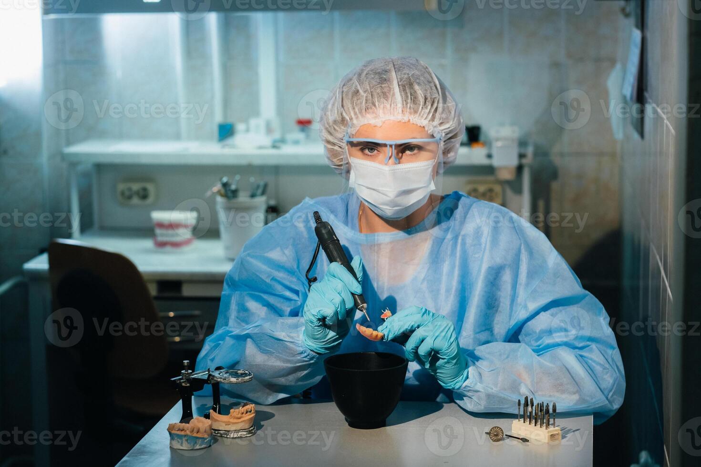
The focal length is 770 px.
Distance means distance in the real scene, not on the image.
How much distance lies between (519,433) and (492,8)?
6.48 feet

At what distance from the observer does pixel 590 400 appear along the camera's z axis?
4.06 feet

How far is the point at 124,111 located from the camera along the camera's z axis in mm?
2908

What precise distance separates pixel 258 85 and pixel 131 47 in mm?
491

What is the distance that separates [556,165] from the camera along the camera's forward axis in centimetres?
281

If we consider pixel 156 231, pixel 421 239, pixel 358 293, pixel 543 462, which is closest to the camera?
pixel 543 462

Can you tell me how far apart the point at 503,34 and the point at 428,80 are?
1.41 metres

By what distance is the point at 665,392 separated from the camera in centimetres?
141

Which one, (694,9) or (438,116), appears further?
(438,116)

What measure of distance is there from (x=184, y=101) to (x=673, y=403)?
2114mm

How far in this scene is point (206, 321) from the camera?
2.44 meters

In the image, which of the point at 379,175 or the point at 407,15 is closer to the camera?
the point at 379,175

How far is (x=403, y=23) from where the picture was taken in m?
2.78

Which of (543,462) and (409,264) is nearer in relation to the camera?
(543,462)

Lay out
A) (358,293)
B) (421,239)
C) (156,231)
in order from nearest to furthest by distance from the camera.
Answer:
(358,293) < (421,239) < (156,231)

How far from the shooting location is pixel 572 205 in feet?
9.27

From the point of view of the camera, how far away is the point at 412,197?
1454mm

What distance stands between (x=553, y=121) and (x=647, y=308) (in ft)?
3.52

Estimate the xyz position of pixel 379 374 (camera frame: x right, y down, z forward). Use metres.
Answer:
(0.04, 0.21, 1.14)

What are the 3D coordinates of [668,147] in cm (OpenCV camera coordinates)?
(56, -15, 136)

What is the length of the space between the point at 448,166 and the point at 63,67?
1876 mm

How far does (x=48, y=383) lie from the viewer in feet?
8.66

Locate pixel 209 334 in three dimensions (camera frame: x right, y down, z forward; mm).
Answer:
(-445, 318, 2436)
